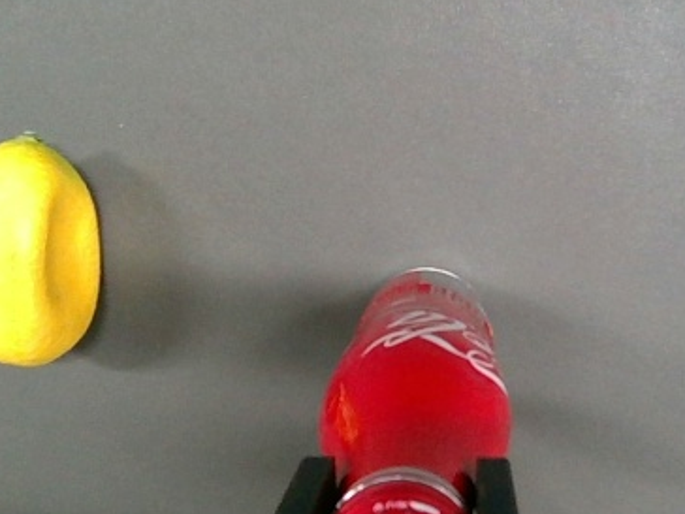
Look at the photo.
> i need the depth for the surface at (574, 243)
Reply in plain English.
11.0 in or so.
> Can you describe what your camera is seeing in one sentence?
A red bottle with white script lettering is between two black gripper fingers over a plain grey surface, with a yellow lemon-like object at the left edge.
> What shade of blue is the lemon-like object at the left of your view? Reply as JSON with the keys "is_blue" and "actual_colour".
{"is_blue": false, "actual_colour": "yellow"}
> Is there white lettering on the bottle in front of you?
Yes, there is.
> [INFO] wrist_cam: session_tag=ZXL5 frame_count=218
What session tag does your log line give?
ZXL5
